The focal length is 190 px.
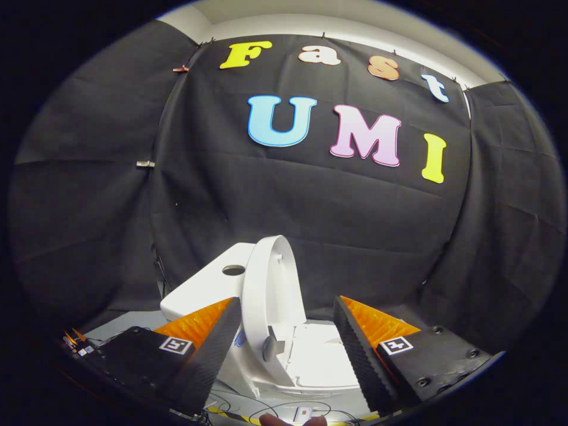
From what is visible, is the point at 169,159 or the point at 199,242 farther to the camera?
the point at 199,242

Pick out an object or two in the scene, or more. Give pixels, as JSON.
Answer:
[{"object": "cistern", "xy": [209, 287]}]

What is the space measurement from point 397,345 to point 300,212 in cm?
86.0

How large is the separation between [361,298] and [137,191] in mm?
1460

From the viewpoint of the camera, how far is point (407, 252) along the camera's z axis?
0.910 meters

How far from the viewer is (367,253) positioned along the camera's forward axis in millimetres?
924

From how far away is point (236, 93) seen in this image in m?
0.833

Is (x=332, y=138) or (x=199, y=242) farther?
(x=199, y=242)

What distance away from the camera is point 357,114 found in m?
0.809

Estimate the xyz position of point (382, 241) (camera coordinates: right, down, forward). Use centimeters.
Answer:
(51.0, 16.3, 90.5)

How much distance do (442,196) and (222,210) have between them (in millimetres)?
1221

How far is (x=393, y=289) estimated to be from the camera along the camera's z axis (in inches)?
38.19

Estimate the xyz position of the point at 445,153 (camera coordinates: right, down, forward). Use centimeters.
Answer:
(92.7, -41.4, 78.0)

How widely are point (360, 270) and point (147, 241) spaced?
1.209 m

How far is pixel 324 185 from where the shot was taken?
0.882 m

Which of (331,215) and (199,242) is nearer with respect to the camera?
(331,215)

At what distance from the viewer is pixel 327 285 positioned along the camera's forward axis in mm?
983

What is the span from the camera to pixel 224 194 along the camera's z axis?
92.4 centimetres
